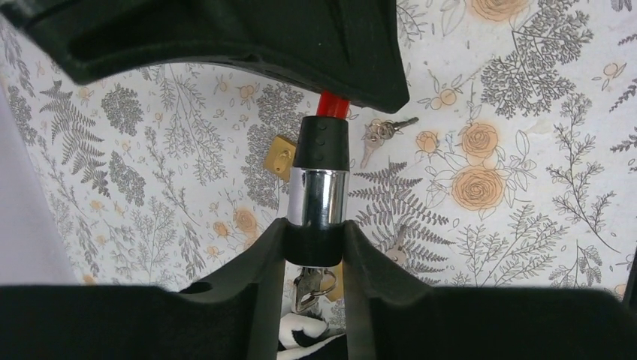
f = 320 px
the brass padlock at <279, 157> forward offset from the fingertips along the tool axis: 0.135 m
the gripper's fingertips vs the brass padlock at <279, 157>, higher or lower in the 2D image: lower
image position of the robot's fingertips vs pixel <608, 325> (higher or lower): higher
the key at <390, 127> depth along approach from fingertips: 0.132 m
